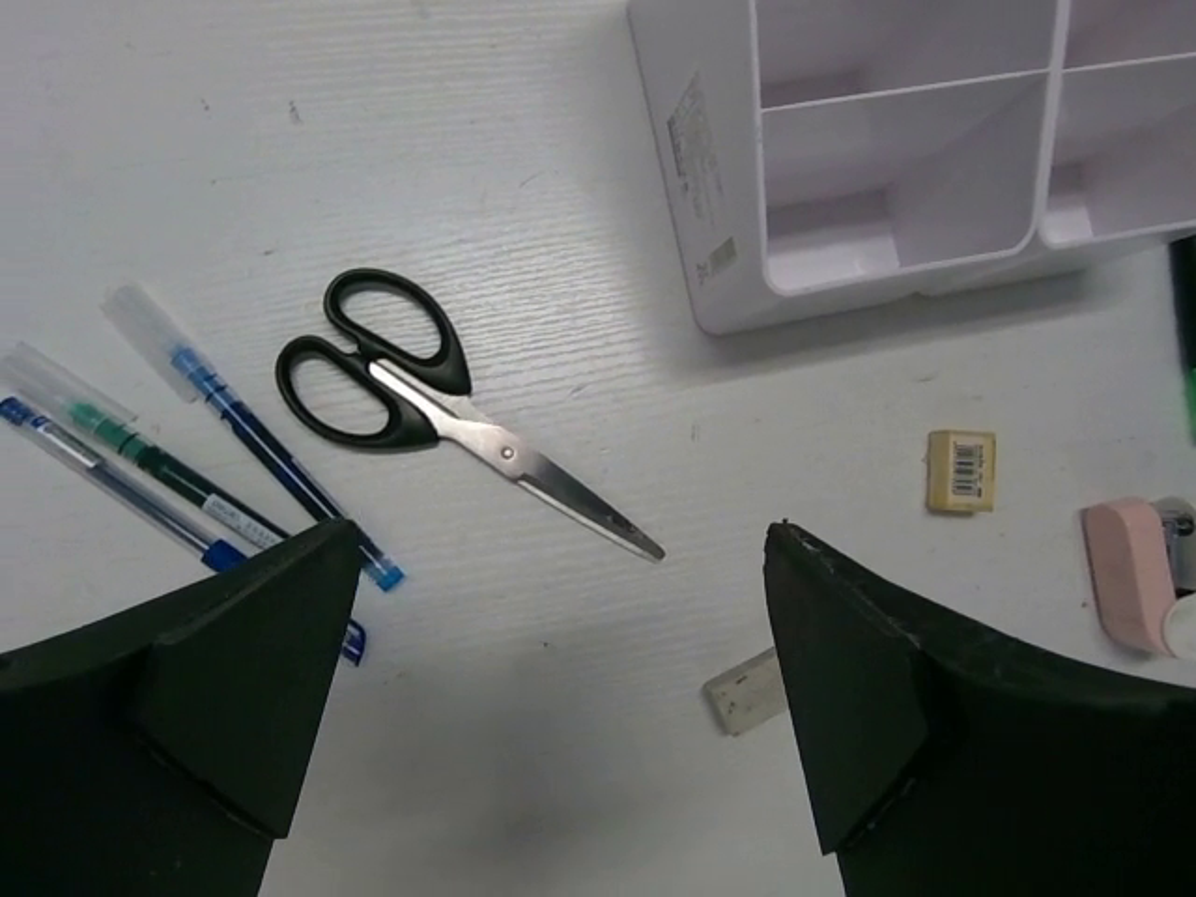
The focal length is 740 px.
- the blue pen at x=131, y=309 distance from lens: 25.8 cm.
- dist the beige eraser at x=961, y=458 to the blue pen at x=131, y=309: 31.8 cm.
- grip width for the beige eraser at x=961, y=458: 2.5 cm.
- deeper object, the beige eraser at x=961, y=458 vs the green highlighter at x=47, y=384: The beige eraser.
